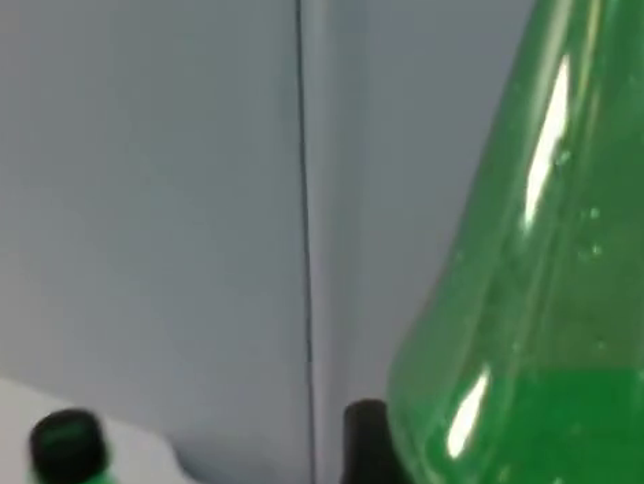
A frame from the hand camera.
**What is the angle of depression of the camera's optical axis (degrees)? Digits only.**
29

